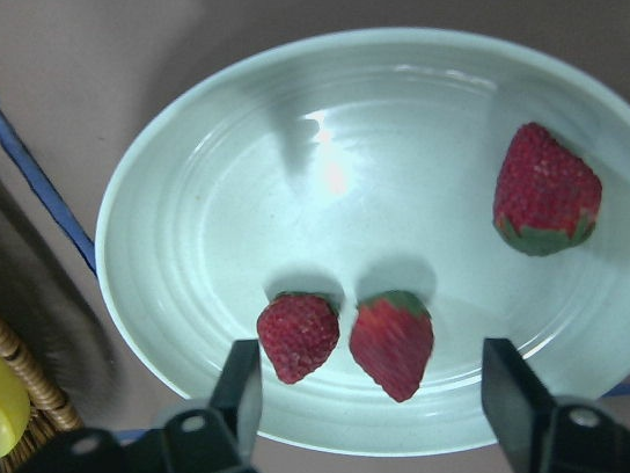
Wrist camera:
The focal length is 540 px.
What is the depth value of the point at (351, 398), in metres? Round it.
0.25 m or so.
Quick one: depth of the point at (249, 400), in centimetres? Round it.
Roughly 13 cm from the viewpoint.
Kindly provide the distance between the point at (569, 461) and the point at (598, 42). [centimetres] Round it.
Looks like 11 cm.
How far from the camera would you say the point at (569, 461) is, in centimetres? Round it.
It's roughly 9 cm from the lens.
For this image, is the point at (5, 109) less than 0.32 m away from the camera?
yes
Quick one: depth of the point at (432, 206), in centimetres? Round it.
That's 18 cm.
